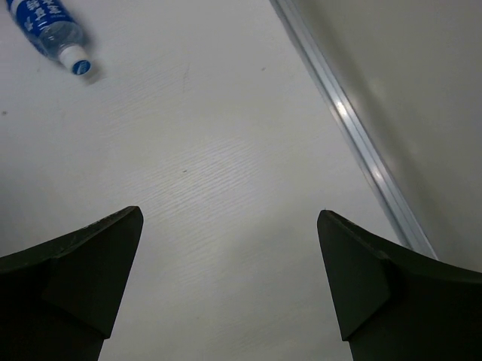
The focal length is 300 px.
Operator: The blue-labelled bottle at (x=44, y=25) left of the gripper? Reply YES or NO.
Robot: YES.
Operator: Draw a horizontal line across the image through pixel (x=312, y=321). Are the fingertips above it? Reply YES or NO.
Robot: YES.
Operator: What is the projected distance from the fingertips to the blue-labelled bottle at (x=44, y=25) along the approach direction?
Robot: 28.1 centimetres.
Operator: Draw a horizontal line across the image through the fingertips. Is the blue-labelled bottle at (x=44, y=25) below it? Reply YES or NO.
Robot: NO.
